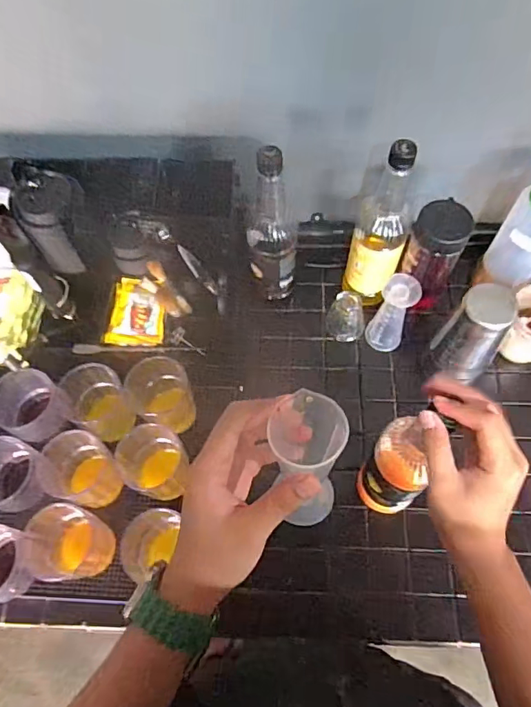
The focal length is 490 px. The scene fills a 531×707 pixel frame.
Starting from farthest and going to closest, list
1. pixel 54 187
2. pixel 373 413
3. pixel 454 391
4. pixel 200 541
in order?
pixel 373 413
pixel 54 187
pixel 454 391
pixel 200 541

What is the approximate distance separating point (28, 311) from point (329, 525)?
0.51 metres

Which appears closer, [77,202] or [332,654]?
[332,654]

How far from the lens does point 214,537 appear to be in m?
0.34

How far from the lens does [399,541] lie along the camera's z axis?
2.097ft

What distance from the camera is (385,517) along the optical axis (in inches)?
25.72

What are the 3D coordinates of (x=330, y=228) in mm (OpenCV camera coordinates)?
(109, -208, 823)

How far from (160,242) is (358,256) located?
11.32 inches

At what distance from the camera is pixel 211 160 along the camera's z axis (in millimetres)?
677

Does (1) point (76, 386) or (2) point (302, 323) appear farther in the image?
(2) point (302, 323)

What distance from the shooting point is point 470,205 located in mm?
789

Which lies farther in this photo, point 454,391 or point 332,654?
point 332,654

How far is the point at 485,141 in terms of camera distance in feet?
2.38

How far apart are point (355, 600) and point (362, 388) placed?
0.28 m

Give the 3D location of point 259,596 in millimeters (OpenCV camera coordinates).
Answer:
(-7, 303, 616)

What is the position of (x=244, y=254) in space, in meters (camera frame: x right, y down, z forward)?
(-0.030, -0.143, 0.715)

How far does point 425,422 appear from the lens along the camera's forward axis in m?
0.41

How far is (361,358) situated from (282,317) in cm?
14.3

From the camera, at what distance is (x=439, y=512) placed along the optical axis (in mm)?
401

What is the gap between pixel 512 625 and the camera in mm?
380

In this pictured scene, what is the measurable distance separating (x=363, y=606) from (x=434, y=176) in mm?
627

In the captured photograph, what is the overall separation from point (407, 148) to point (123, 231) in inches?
15.20

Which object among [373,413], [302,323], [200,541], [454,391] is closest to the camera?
[200,541]
